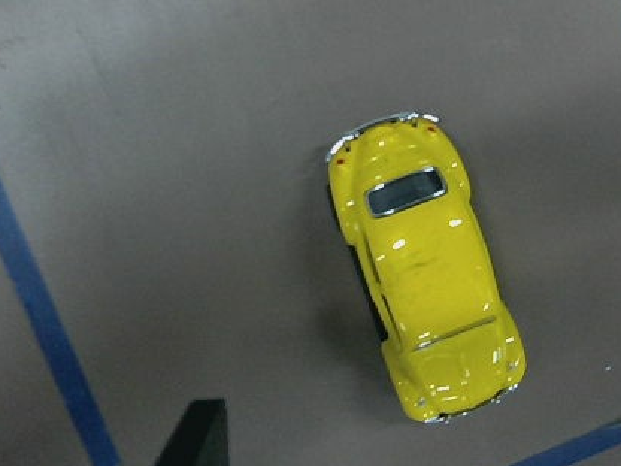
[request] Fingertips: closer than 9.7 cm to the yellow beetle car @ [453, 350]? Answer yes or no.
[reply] yes
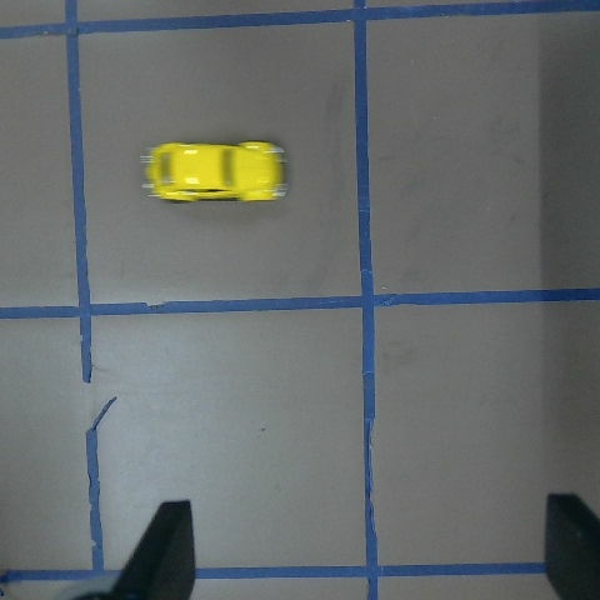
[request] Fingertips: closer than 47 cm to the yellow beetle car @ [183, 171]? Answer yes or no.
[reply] yes
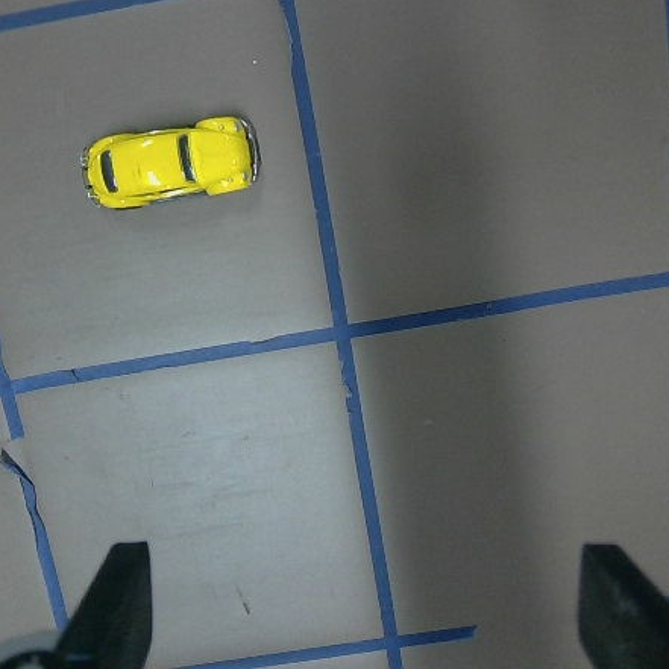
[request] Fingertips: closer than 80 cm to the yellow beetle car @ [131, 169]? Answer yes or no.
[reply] yes
